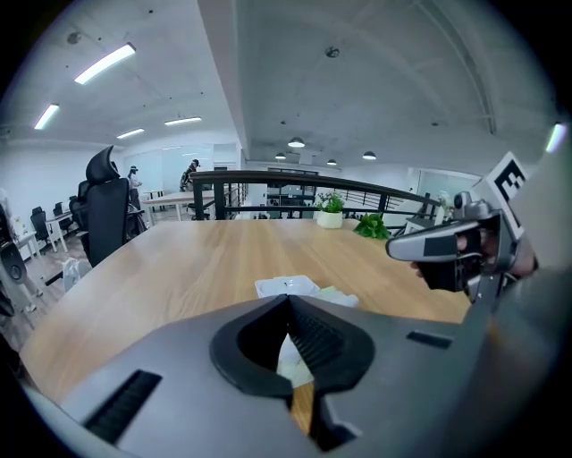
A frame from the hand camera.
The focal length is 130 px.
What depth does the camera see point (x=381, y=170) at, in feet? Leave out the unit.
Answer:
15.3
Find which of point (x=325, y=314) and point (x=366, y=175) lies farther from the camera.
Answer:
point (x=366, y=175)
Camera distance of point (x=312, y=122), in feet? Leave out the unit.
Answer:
13.1
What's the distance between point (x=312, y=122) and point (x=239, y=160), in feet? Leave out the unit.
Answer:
9.7
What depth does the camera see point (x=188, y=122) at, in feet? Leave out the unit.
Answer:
10.5
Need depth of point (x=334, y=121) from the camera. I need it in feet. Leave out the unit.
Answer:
12.2
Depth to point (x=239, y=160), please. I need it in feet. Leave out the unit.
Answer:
15.0
